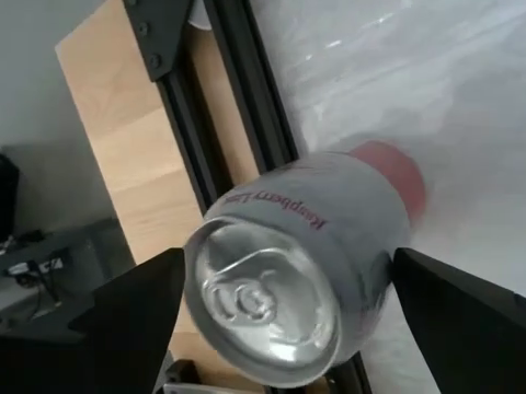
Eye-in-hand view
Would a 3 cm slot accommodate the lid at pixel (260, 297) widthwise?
no
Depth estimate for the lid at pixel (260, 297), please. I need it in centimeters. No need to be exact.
10
